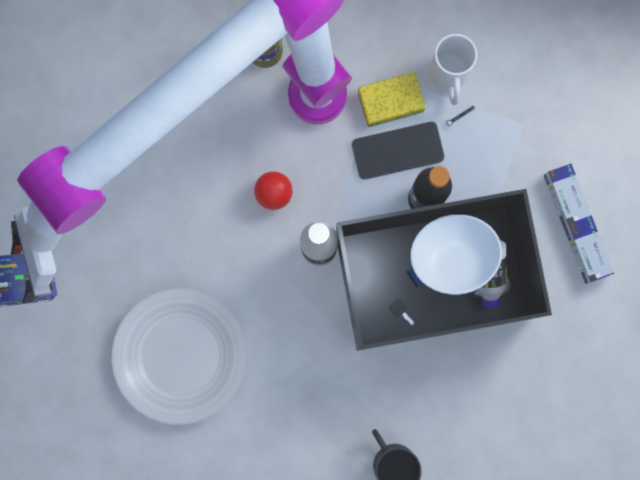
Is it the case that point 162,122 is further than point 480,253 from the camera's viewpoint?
No

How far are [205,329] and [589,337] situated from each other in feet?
2.125

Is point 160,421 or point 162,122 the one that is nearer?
point 162,122

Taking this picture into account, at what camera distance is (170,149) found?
1884mm

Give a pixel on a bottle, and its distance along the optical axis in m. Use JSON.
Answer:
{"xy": [319, 243], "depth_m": 1.636}

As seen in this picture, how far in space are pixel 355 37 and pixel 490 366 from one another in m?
0.611

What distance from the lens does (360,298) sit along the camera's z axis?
72.92 inches

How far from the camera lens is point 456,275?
1.716 meters

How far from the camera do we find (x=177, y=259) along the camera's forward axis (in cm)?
186.3

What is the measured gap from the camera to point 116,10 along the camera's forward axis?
1.911 meters

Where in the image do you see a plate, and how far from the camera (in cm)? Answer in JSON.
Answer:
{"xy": [179, 356], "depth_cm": 184.1}

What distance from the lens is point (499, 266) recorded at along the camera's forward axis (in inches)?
68.28

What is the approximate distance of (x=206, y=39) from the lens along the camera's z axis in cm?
131.8

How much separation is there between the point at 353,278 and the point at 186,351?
12.08 inches

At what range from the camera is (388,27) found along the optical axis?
1907 millimetres

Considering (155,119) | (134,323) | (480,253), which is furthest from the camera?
(134,323)

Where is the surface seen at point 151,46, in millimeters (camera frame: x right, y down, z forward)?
(-293, -336, 1904)

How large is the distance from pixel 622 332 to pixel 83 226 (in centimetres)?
93.2

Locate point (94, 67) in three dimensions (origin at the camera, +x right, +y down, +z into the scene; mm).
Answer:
(-391, -299, 1900)
